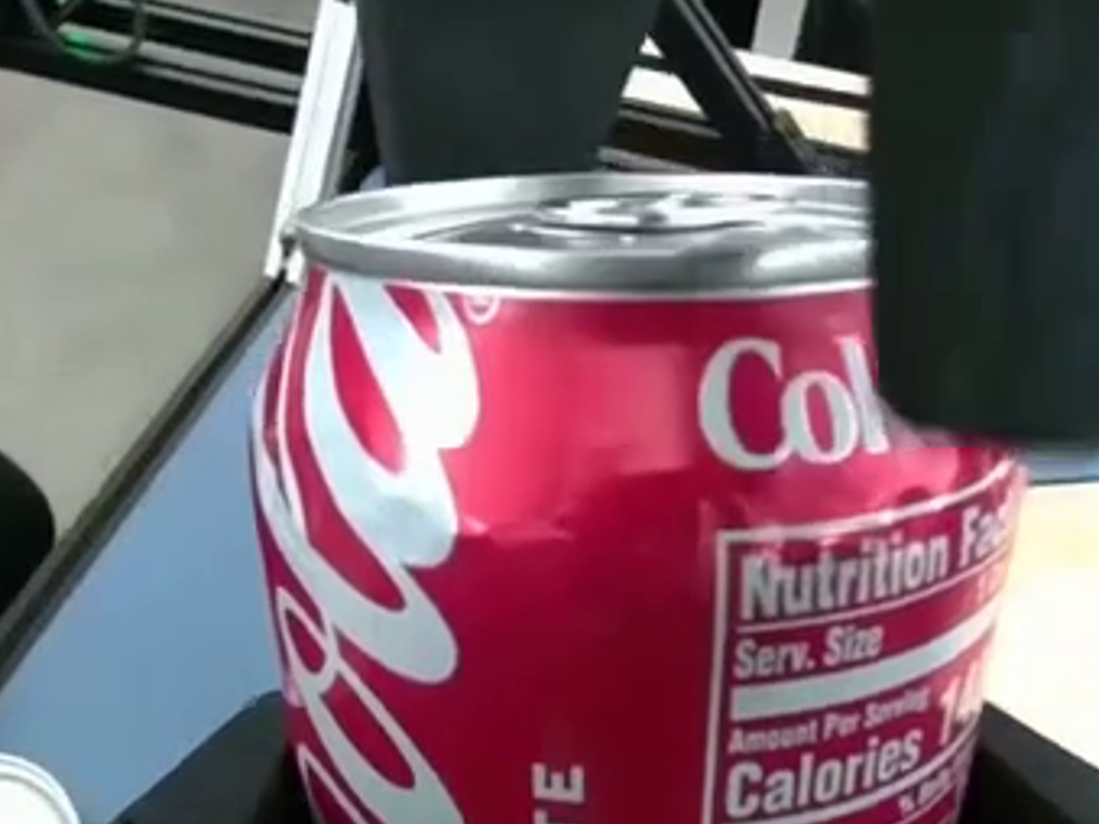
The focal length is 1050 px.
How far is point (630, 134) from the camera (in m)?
0.565
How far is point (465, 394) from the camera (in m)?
0.065
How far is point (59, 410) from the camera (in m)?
1.701
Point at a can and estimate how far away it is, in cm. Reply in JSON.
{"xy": [633, 562], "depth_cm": 6.4}
